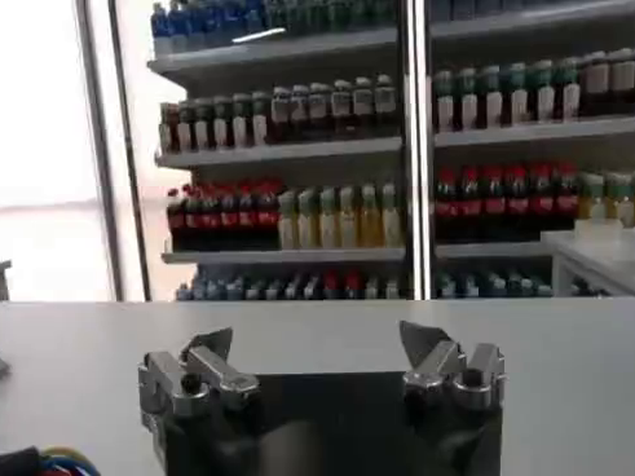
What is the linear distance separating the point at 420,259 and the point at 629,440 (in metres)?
0.98

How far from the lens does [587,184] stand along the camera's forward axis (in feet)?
4.35

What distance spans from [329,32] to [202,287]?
1019mm

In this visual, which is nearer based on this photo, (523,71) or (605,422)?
(605,422)

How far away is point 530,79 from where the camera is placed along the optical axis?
1334 millimetres

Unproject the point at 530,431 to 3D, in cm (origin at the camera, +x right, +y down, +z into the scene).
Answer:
(17.6, 15.9, 35.1)

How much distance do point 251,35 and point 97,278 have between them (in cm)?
165.9

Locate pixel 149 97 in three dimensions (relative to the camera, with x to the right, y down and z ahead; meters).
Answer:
(-0.840, -0.698, 2.120)

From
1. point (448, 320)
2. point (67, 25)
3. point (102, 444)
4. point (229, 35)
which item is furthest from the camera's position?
point (67, 25)

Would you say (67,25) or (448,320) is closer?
(448,320)

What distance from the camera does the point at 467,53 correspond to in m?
1.50

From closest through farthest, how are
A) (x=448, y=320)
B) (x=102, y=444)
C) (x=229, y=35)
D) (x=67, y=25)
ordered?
1. (x=102, y=444)
2. (x=448, y=320)
3. (x=229, y=35)
4. (x=67, y=25)

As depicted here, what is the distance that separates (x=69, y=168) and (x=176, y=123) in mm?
1137

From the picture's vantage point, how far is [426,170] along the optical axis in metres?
1.26

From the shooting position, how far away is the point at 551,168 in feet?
4.57

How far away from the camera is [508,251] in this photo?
134.8 cm

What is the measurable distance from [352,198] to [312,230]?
0.579 ft

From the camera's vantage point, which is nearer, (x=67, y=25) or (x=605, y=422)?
(x=605, y=422)

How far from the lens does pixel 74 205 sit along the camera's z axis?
7.700 ft

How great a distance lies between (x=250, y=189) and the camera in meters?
1.56

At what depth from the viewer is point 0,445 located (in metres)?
0.36

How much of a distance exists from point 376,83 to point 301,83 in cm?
40.7

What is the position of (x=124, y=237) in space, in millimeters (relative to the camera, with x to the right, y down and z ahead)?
(-1053, -3, 2307)
